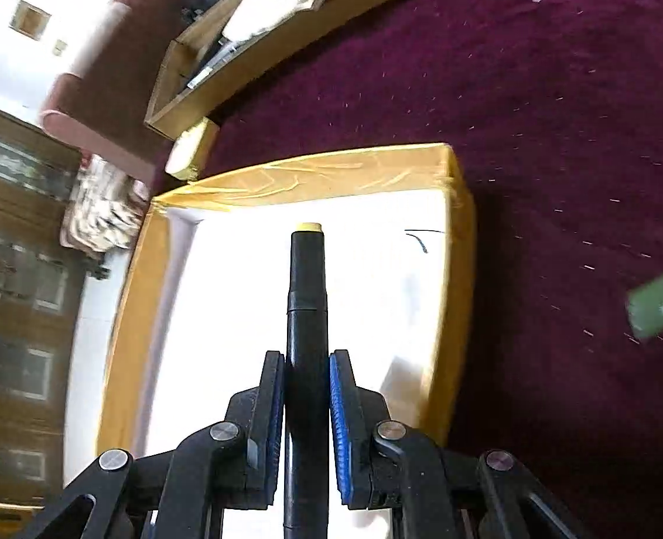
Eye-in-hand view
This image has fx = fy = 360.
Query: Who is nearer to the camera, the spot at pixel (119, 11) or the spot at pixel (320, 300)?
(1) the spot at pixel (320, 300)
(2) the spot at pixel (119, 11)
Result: (1)
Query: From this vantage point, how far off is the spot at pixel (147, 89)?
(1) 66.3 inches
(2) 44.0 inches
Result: (2)
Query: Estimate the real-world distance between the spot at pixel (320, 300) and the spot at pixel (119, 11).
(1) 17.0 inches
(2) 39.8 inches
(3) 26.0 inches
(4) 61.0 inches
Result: (4)
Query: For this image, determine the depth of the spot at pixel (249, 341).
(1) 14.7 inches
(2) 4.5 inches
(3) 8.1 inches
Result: (3)
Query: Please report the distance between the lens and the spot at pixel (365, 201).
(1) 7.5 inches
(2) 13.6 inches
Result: (1)
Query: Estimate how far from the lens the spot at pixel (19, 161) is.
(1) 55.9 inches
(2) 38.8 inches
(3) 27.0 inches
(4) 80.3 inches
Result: (4)
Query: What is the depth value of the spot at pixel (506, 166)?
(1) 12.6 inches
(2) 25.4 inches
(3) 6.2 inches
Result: (3)
